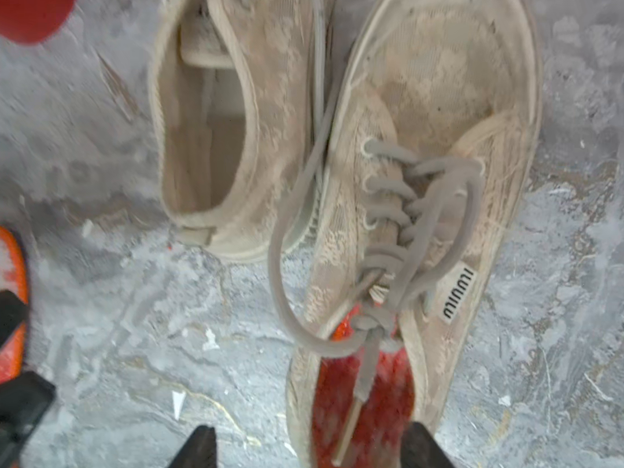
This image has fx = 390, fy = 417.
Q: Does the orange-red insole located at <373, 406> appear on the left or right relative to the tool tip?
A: Right
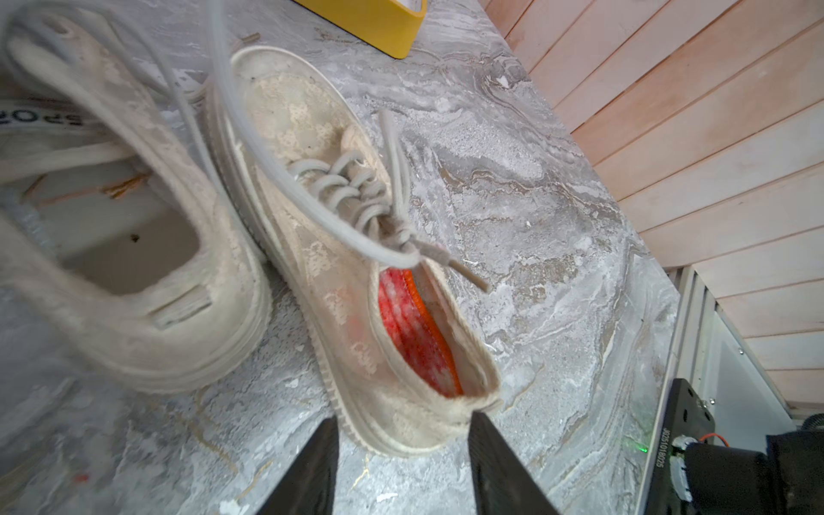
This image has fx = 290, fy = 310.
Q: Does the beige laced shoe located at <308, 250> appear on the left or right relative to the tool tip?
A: Left
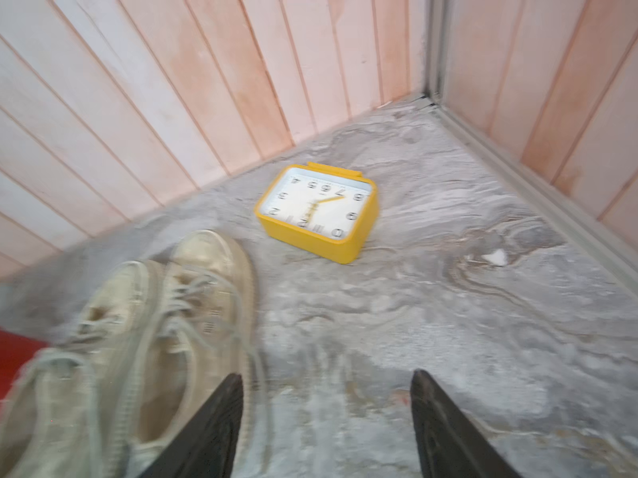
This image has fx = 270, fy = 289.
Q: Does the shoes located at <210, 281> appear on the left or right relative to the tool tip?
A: Left
